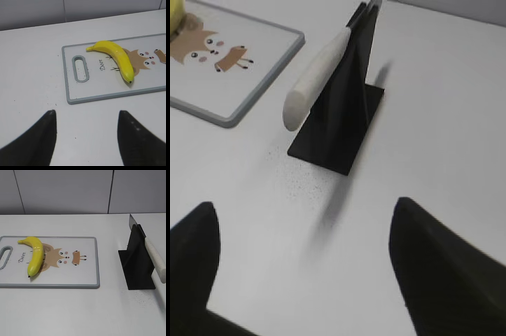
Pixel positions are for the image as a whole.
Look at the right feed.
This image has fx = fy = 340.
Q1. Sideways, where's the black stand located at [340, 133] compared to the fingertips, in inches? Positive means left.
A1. -1.8

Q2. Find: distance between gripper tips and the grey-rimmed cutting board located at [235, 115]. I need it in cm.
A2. 34.0

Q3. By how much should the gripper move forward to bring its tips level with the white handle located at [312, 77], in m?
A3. 0.175

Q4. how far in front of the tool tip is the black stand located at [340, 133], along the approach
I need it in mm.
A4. 289

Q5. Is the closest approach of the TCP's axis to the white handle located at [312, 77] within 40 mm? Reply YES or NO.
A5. YES

